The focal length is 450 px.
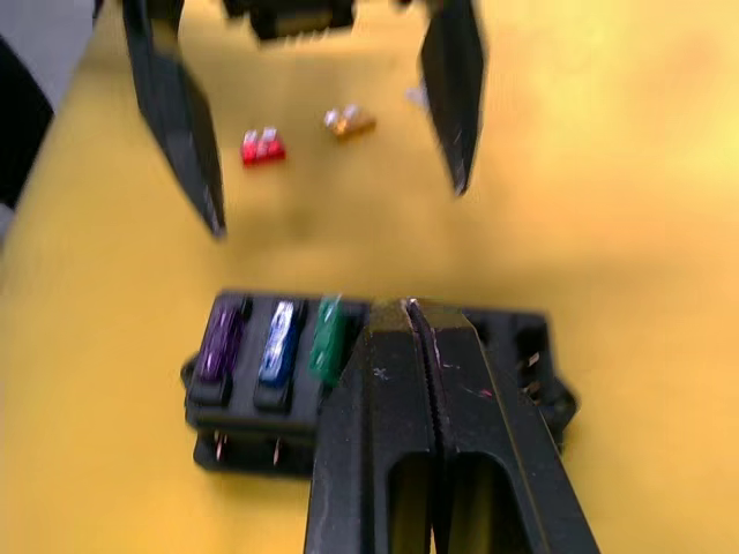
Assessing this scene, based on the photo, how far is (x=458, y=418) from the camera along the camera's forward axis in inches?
2.39

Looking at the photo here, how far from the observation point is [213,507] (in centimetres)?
12.8

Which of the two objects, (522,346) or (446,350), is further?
(522,346)

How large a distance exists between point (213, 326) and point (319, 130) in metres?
0.117

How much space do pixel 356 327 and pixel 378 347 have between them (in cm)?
5.5

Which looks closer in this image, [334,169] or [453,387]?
[453,387]

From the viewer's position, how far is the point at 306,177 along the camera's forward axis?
0.193 m

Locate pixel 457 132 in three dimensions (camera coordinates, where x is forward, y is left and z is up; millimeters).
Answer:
(141, -28, 46)

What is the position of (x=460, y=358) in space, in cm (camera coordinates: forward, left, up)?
(6.8, -1.4, -1.2)

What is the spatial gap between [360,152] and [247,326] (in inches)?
4.07

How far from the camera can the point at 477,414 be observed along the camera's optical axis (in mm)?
61

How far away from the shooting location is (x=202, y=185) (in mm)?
131

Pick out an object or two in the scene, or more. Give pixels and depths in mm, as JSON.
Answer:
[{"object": "amber fuse", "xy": [348, 119], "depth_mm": 204}, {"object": "red fuse", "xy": [262, 144], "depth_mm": 194}]

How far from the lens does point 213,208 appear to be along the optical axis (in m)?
0.132

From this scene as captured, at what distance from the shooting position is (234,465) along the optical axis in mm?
123

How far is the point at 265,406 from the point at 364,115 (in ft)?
0.468

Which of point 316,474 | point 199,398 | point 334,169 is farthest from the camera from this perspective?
point 334,169

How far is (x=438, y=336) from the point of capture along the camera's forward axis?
0.238 feet
